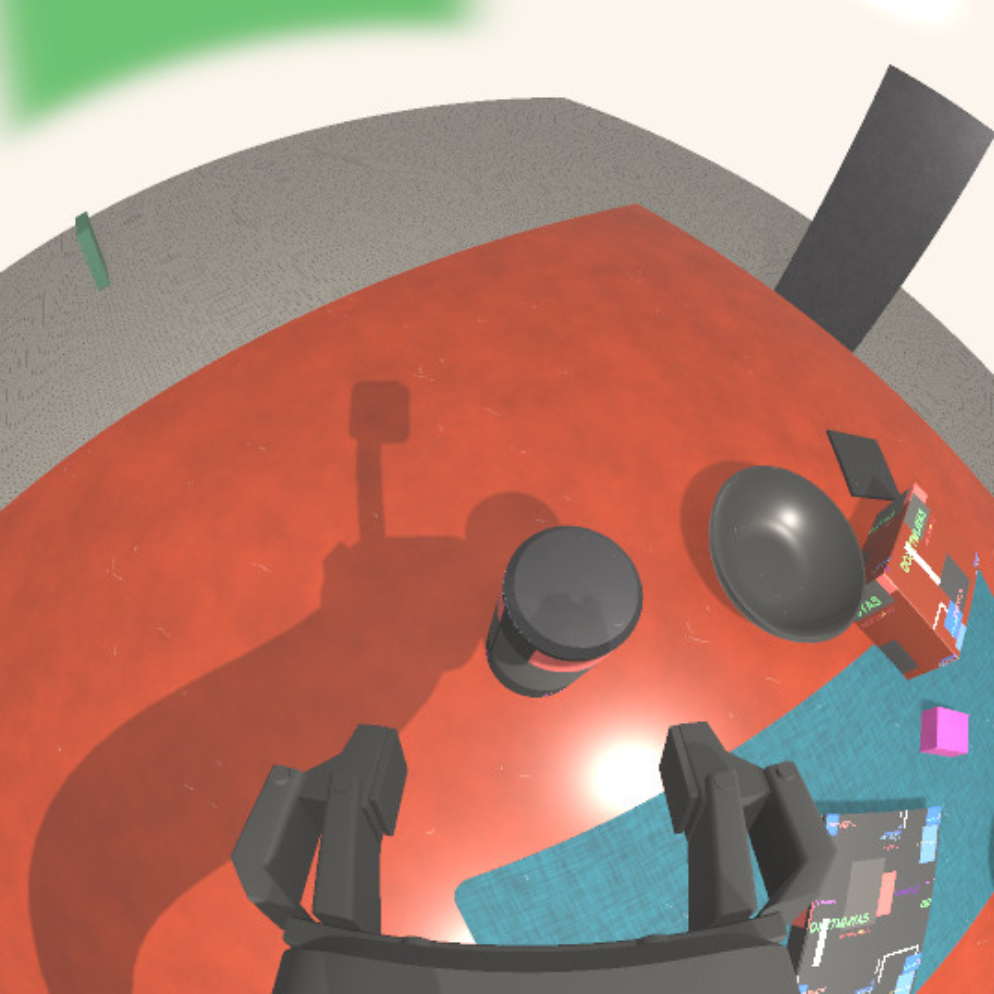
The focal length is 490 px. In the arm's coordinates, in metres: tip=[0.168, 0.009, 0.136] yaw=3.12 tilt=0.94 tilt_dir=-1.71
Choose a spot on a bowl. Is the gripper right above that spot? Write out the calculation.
Bowl: pixel (786, 554)
Spot straight below the gripper: (482, 763)
Error right in the picture ~ 0.259 m
Error up in the picture ~ 0.158 m
Picture right, in the arm's axes = (cos(yaw), sin(yaw)) = (cos(3.12), sin(3.12)) = (-1.000, 0.022)
Picture up, in the arm's axes = (-sin(yaw), cos(yaw)) = (-0.022, -1.000)
Move = error right * picture right + error up * picture up = 0.259 * (-1.000, 0.022) + 0.158 * (-0.022, -1.000) = (-0.262, -0.152) m
Target = tip + move = (0.168, 0.009) + (-0.262, -0.152) = (-0.094, -0.143) m
Distance to move = sqrt((-0.262)**2 + (-0.152)**2) = 0.303 m
Lined up (within 0.02 m)? 0.303 >= 0.02, so no
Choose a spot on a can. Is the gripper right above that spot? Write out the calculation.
Can: pixel (562, 610)
Spot straight below the gripper: (482, 763)
Error right in the picture ~ 0.027 m
Error up in the picture ~ 0.066 m
Picture right, in the arm's axes = (cos(yaw), sin(yaw)) = (cos(3.12), sin(3.12)) = (-1.000, 0.022)
Picture up, in the arm's axes = (-sin(yaw), cos(yaw)) = (-0.022, -1.000)
Move = error right * picture right + error up * picture up = 0.027 * (-1.000, 0.022) + 0.066 * (-0.022, -1.000) = (-0.028, -0.065) m
Target = tip + move = (0.168, 0.009) + (-0.028, -0.065) = (0.140, -0.056) m
Distance to move = sqrt((-0.028)**2 + (-0.065)**2) = 0.071 m
Lined up (within 0.02 m)? 0.071 >= 0.02, so no
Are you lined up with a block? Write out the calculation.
Block: pixel (945, 731)
Spot straight below the gripper: (482, 763)
Error right in the picture ~ 0.406 m
Error up in the picture ~ -0.029 m (measured parallel to the ground, though from here the point appears above the landing spot)
Picture right, in the arm's axes = (cos(yaw), sin(yaw)) = (cos(3.12), sin(3.12)) = (-1.000, 0.022)
Picture up, in the arm's axes = (-sin(yaw), cos(yaw)) = (-0.022, -1.000)
Move = error right * picture right + error up * picture up = 0.406 * (-1.000, 0.022) + (-0.029) * (-0.022, -1.000) = (-0.405, 0.038) m
Target = tip + move = (0.168, 0.009) + (-0.405, 0.038) = (-0.237, 0.047) m
Distance to move = sqrt((-0.405)**2 + 0.038**2) = 0.407 m
Lined up (within 0.02 m)? 0.407 >= 0.02, so no
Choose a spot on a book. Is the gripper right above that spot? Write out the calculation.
Book: pixel (869, 906)
Spot straight below the gripper: (482, 763)
Error right in the picture ~ 0.285 m
Error up in the picture ~ -0.155 m
Picture right, in the arm's axes = (cos(yaw), sin(yaw)) = (cos(3.12), sin(3.12)) = (-1.000, 0.022)
Picture up, in the arm's axes = (-sin(yaw), cos(yaw)) = (-0.022, -1.000)
Move = error right * picture right + error up * picture up = 0.285 * (-1.000, 0.022) + (-0.155) * (-0.022, -1.000) = (-0.282, 0.161) m
Target = tip + move = (0.168, 0.009) + (-0.282, 0.161) = (-0.114, 0.170) m
Distance to move = sqrt((-0.282)**2 + 0.161**2) = 0.325 m
Lined up (within 0.02 m)? 0.325 >= 0.02, so no
